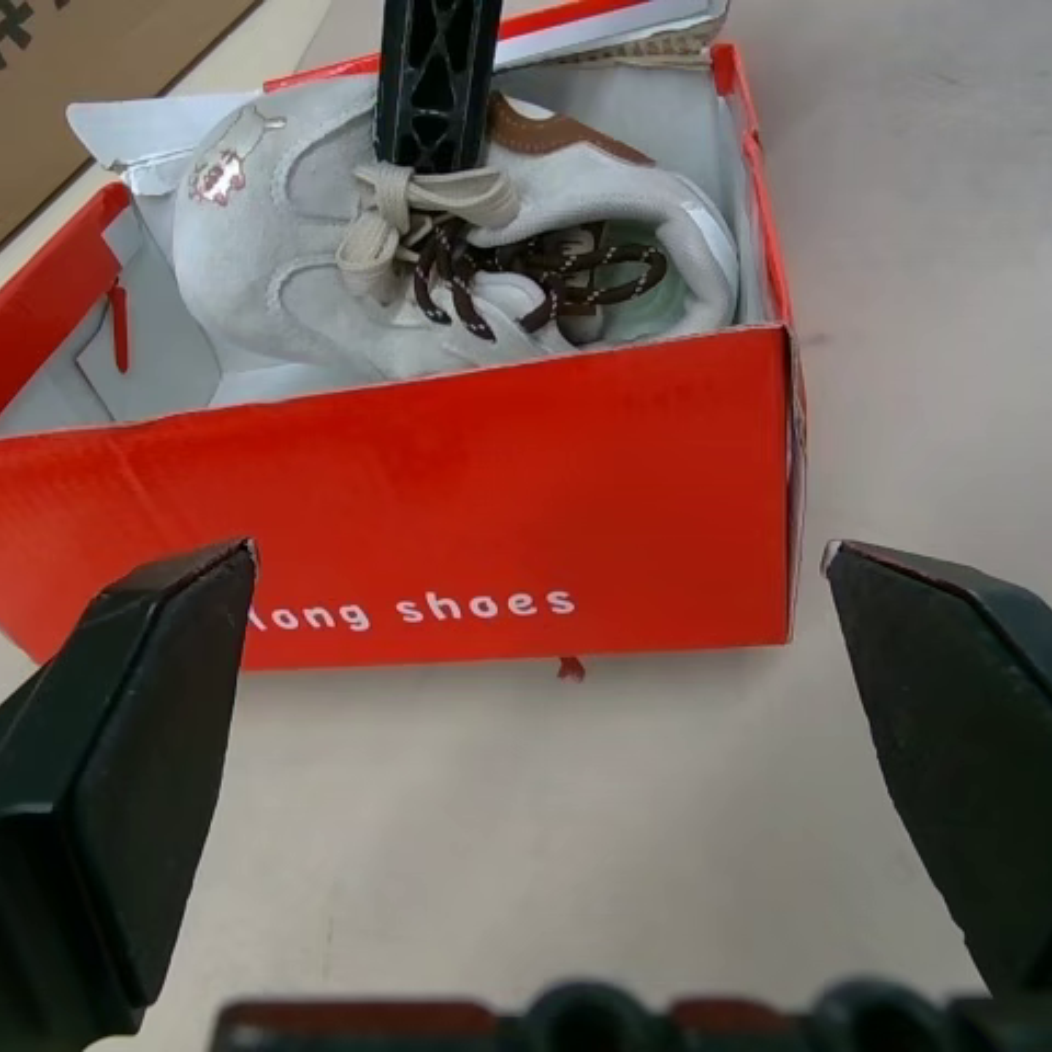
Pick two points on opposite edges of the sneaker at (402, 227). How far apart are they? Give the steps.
Actual size ≈ 13.8 cm
Opposite edges: (174, 227), (728, 227)
Size in pixels = 728 − 174 = 554 px
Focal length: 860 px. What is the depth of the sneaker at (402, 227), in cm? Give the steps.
Distance from the camera = focal length × actual size ÷ size in pixels = 860 × 13.8 ÷ 554 = 21.4 cm
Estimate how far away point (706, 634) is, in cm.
17.0
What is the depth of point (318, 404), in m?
0.144
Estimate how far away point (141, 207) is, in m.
0.270
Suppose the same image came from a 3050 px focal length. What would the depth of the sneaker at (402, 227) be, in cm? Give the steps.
Distance from the camera = focal length × actual size ÷ size in pixels = 3050 × 13.8 ÷ 554 = 76.0 cm
